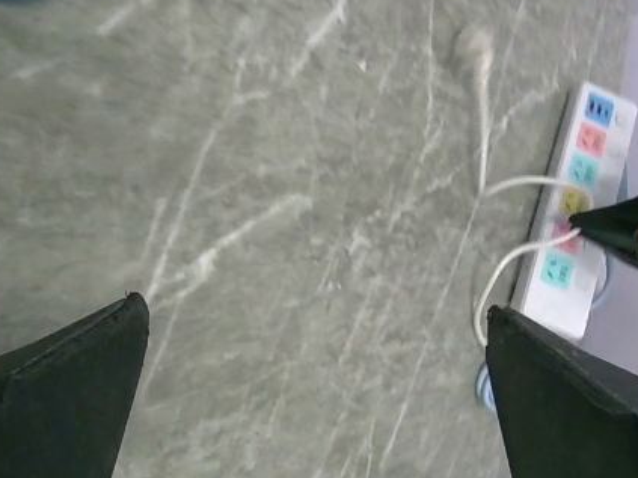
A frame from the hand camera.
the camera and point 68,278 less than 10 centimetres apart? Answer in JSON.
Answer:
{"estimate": false}
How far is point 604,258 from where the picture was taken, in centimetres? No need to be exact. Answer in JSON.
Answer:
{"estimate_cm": 66}
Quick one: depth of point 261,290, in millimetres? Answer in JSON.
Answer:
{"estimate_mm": 372}
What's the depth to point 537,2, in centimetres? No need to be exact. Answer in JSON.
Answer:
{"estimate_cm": 62}
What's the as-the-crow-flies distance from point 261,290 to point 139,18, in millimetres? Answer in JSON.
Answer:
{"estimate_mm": 169}
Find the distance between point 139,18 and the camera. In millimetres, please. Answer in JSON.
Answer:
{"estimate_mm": 293}
